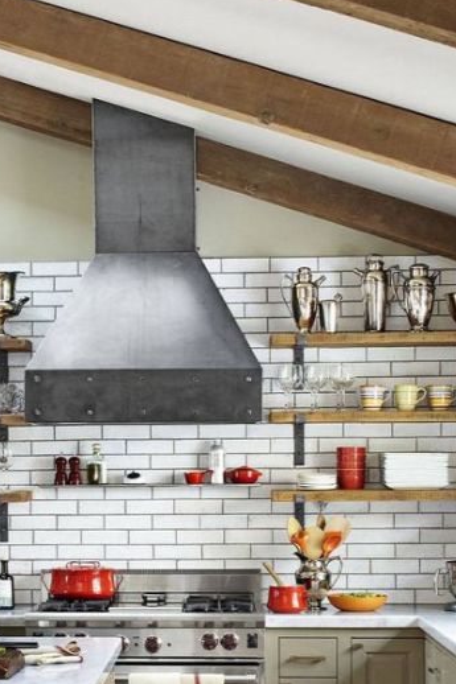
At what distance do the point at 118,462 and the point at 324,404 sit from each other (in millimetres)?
1025

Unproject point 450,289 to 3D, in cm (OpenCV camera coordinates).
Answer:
(104, -24, 653)

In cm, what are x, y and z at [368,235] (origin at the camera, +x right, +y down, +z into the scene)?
(66, -50, 658)

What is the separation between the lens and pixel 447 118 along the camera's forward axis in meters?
4.88

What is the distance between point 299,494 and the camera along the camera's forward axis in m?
6.23

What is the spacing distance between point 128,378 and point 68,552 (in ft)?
3.61

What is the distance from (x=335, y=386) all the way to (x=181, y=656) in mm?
1475

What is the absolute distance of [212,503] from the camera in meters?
6.48

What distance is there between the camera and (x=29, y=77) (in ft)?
20.2

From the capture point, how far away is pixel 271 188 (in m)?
6.39

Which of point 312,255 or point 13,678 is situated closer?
point 13,678

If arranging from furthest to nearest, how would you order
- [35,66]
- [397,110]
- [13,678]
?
[35,66] → [397,110] → [13,678]

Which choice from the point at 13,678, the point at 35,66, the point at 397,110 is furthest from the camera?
the point at 35,66

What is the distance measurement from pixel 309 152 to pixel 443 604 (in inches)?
84.8

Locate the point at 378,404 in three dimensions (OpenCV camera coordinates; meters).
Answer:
(0.70, 0.29, 6.34)

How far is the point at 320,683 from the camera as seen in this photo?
572 centimetres

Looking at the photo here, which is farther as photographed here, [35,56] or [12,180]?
[12,180]

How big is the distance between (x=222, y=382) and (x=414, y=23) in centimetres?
266

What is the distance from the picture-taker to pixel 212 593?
6.41m

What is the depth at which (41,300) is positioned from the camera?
6.55 metres

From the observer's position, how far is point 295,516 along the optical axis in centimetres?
649

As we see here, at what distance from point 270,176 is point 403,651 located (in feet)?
7.37

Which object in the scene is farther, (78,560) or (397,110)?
(78,560)
